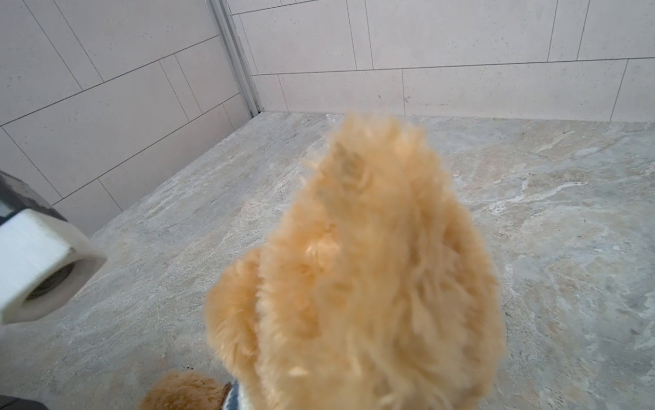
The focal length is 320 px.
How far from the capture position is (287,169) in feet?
1.864

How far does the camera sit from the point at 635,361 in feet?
0.718

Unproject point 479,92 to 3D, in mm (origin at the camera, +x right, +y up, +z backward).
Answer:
(267, 180, -556)

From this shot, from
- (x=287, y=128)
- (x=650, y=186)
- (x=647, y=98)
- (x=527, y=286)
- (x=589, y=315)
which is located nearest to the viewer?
(x=589, y=315)

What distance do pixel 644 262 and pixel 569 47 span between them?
32.7cm

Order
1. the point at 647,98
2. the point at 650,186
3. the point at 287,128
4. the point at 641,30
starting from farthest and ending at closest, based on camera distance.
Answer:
the point at 287,128 → the point at 647,98 → the point at 641,30 → the point at 650,186

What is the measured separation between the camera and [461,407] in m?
0.073

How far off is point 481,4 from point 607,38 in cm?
17.6

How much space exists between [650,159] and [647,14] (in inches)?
7.06

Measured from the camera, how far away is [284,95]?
79.8 centimetres

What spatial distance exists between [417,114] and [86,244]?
600mm

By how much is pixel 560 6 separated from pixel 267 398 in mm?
585

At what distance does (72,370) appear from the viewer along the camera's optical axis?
0.347 meters

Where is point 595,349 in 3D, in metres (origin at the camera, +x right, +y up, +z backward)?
(0.206, -0.104, -0.232)

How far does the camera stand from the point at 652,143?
0.393m

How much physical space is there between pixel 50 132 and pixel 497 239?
2.238 ft

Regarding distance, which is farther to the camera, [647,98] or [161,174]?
[161,174]

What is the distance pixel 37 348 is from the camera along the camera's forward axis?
1.263ft

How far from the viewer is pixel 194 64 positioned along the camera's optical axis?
0.737 metres

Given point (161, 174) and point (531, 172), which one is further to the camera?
point (161, 174)

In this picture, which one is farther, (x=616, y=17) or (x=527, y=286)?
(x=616, y=17)

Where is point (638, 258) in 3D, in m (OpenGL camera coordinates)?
(0.288, -0.046, -0.279)

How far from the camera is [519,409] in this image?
215 millimetres
